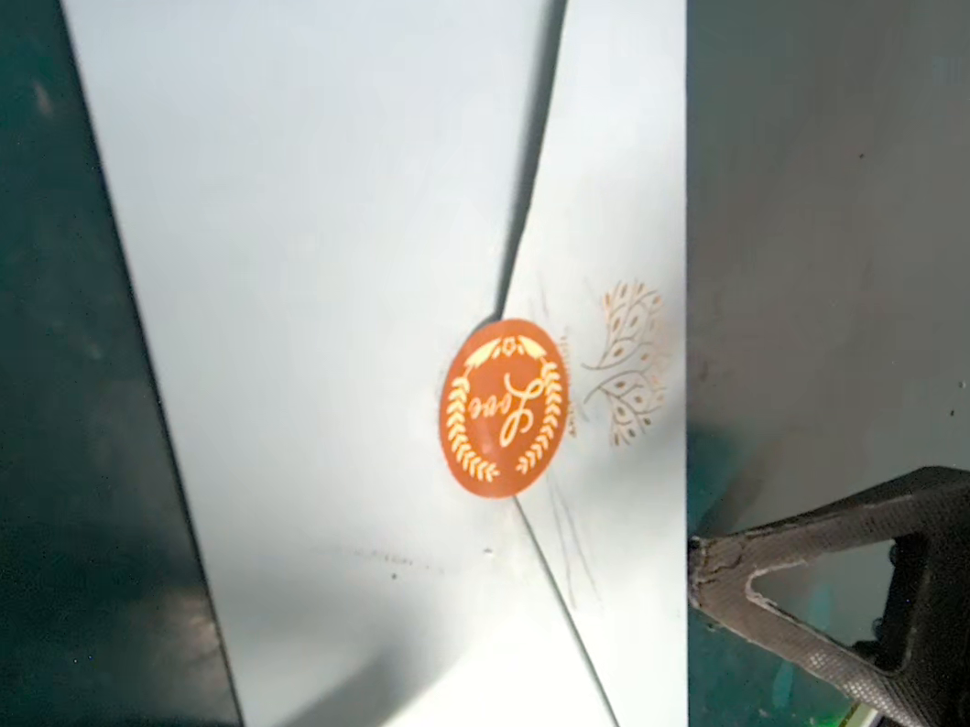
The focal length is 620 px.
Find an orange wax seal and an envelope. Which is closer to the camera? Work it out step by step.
Orange wax seal: pixel (506, 385), depth ~ 10.9 cm
Envelope: pixel (310, 60), depth ~ 7.9 cm
Depths: 7.9 < 10.9
Closer to the camera: envelope
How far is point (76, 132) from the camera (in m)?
0.067
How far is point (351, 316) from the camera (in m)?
0.089
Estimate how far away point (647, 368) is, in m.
0.131
